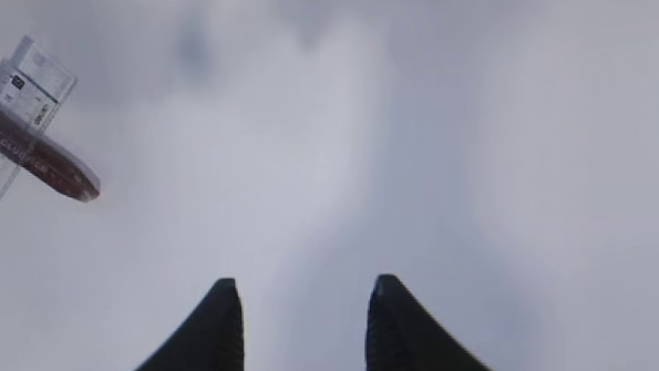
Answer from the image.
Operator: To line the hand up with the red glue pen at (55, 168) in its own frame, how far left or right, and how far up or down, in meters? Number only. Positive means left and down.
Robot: (+0.114, +0.030)
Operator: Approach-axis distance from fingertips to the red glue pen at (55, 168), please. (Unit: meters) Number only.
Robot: 0.142
